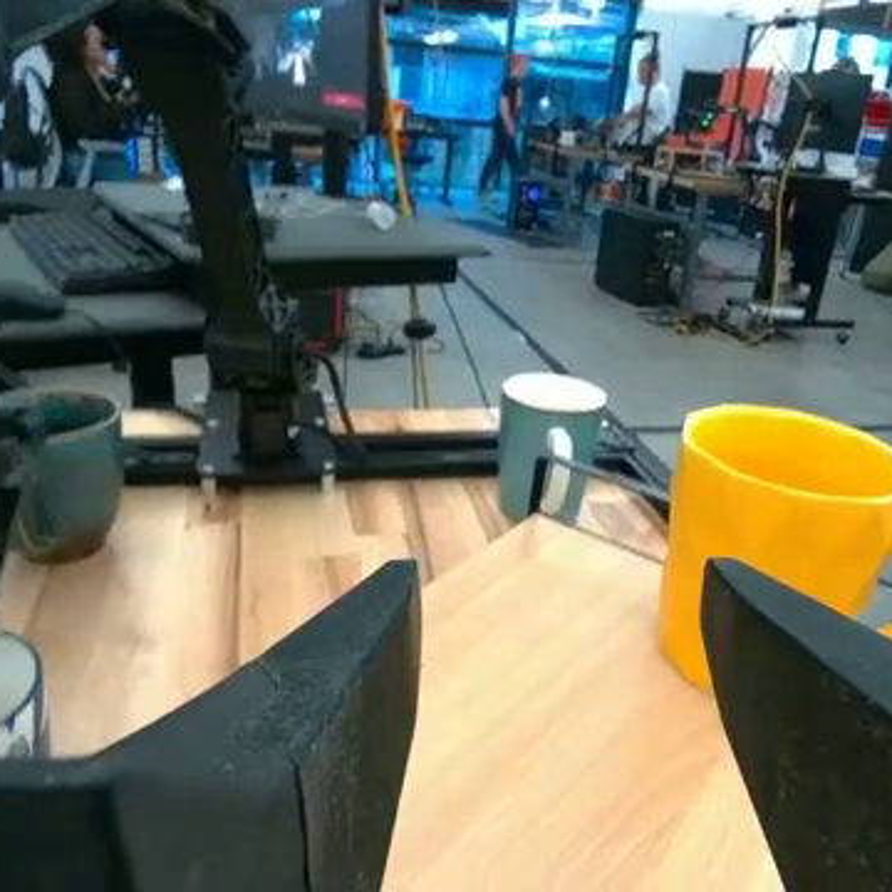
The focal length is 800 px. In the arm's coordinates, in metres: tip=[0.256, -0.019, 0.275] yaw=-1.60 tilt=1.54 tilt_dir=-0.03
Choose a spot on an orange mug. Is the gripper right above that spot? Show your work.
Orange mug: pixel (799, 546)
Going straight down, the gripper lands: below the picture
Error right in the picture ≈ 0.104 m
Error up in the picture ≈ 0.155 m
Picture right, in the arm's axes = (cos(yaw), sin(yaw)) = (cos(-1.60), sin(-1.60)) = (-0.029, -1.000)
Picture up, in the arm's axes = (-sin(yaw), cos(yaw)) = (1.000, -0.029)
Move = error right · picture right + error up · picture up = 0.104 · (-0.029, -1.000) + 0.155 · (1.000, -0.029) = (0.152, -0.108) m
Target = tip + move = (0.256, -0.019) + (0.152, -0.108) = (0.408, -0.127) m
Length of the move = √(0.152² + (-0.108)²) = 0.186 m
Lined up (within 0.02 m)? 0.186 ≥ 0.02, so no
